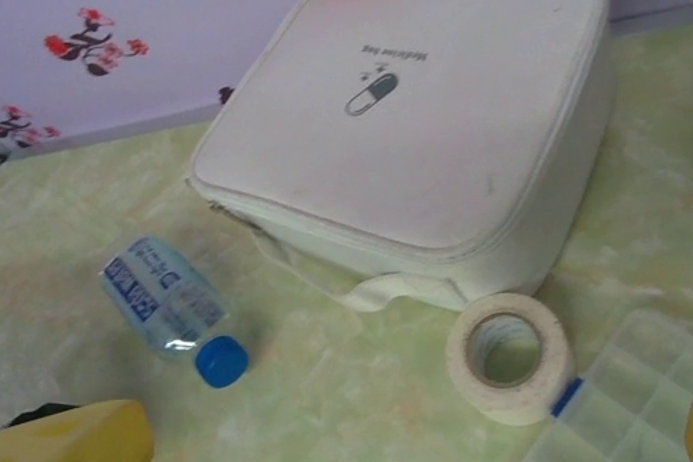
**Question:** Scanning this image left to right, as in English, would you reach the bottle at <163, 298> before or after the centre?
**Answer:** before

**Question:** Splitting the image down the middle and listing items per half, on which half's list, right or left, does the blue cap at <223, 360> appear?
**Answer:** left

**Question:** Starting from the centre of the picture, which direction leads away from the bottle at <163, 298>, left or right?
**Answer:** right

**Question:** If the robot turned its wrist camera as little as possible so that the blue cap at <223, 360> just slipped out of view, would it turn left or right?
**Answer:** right

